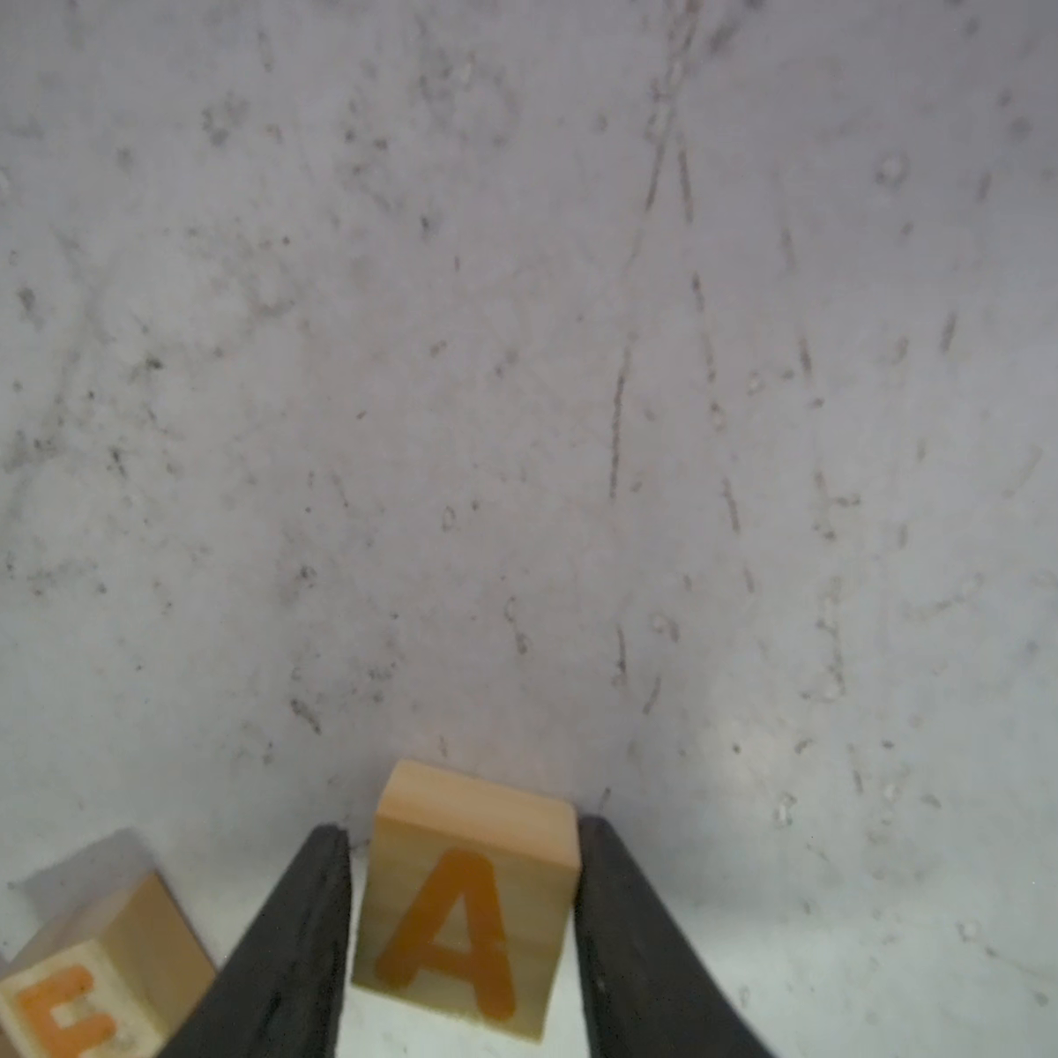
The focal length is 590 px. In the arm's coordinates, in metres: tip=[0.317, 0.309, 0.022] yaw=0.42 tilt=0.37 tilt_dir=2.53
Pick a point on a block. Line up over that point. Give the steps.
Block: pixel (473, 846)
Where the gripper would land: (457, 855)
Error right in the image ≈ 0.003 m
Error up in the image ≈ 0.007 m
Image right, in the arm's axes = (cos(yaw), sin(yaw)) = (cos(0.42), sin(0.42)) = (0.913, 0.408)
Image up, in the arm's axes = (-sin(yaw), cos(yaw)) = (-0.408, 0.913)
Move = error right × image right + error up × image up = 0.003 × (0.913, 0.408) + 0.007 × (-0.408, 0.913) = (0.000, 0.008) m
Target = tip + move = (0.317, 0.309) + (0.000, 0.008) = (0.317, 0.317) m
Distance to move = √(0.000² + 0.008²) = 0.008 m
Lined up before moving (within 0.02 m)? 0.008 < 0.02, so yes
